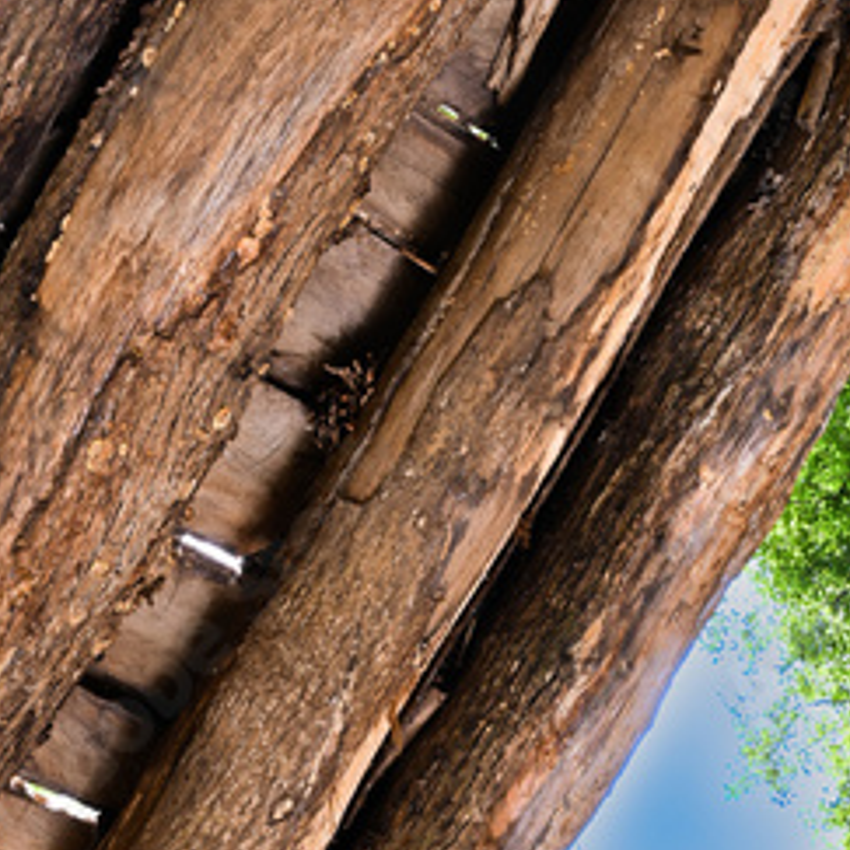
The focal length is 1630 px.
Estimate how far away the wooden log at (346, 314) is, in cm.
245.5
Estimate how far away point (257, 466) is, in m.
2.422
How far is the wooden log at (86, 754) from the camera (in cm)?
238.9
